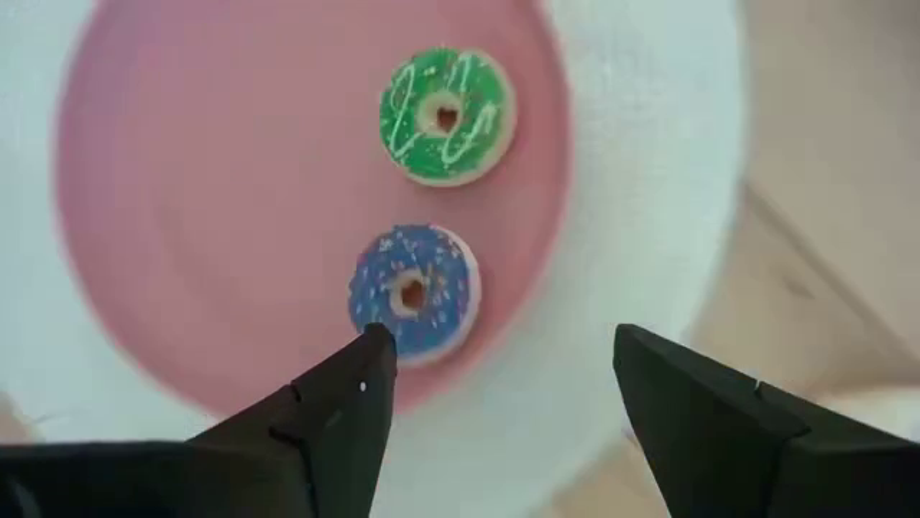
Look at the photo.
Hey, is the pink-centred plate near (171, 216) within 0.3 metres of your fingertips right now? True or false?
True.
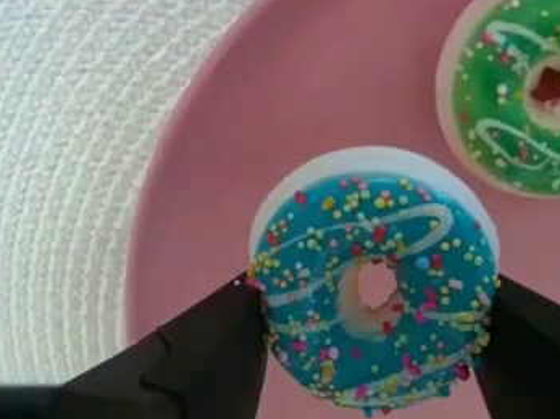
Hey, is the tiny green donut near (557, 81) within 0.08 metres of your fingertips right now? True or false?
True.
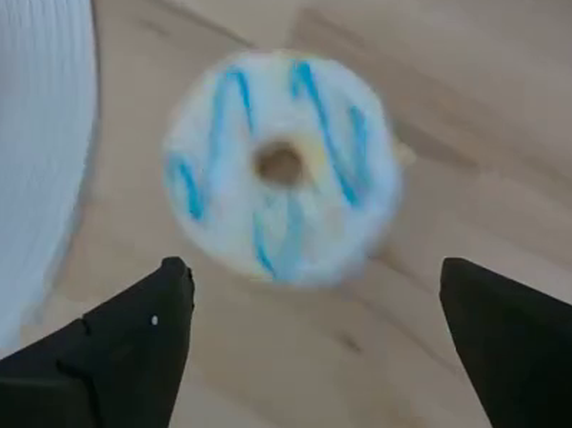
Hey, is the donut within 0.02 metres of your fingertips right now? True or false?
False.
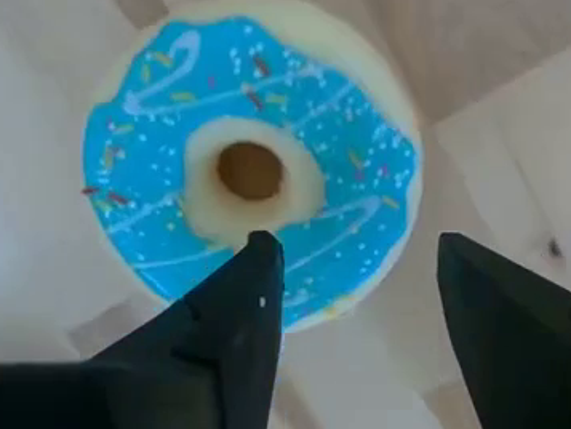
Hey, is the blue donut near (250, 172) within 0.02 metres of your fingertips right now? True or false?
False.
